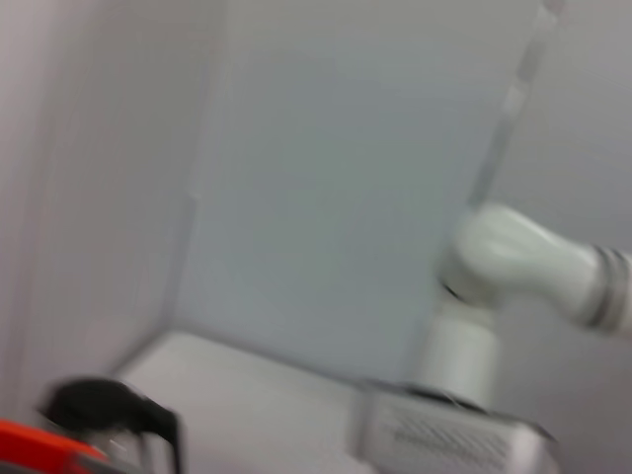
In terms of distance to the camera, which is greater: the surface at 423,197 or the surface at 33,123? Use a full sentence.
Between the surface at 33,123 and the surface at 423,197, the one that lies farther from the camera is the surface at 423,197.
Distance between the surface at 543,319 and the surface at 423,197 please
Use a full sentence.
The distance of the surface at 543,319 from the surface at 423,197 is about 23.3 cm.
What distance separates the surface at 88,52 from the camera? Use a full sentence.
From the look of it, the surface at 88,52 is 49.9 cm from the camera.
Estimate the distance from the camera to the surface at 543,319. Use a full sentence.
The surface at 543,319 lies at roughly 80.8 cm from the camera.
